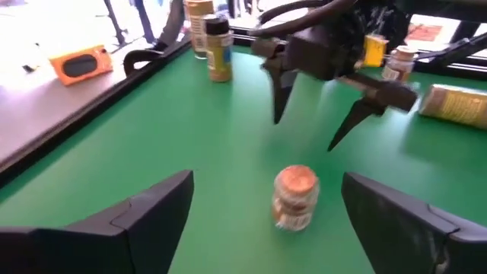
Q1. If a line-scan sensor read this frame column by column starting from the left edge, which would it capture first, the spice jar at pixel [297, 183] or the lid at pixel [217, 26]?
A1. the lid

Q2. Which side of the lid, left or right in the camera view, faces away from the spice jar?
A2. left

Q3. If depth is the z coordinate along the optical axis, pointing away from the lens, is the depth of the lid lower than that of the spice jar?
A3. no

